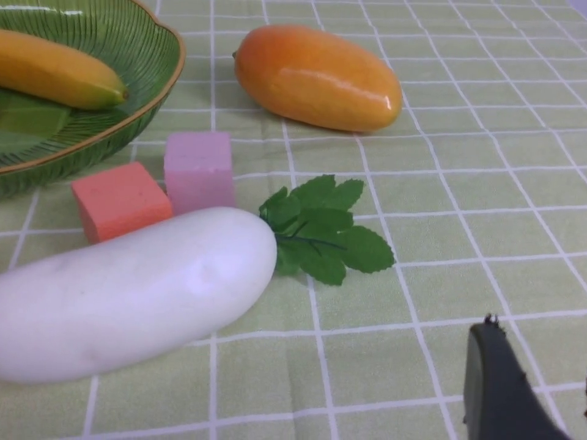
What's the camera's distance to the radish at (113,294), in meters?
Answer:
0.208 meters.
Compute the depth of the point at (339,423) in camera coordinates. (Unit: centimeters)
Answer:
22.6 centimeters.
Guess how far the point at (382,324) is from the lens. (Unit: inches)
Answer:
10.4 inches.
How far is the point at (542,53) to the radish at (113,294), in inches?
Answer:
17.3 inches.
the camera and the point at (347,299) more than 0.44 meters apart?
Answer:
No.
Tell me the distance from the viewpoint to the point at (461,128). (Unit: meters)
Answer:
0.395 meters.
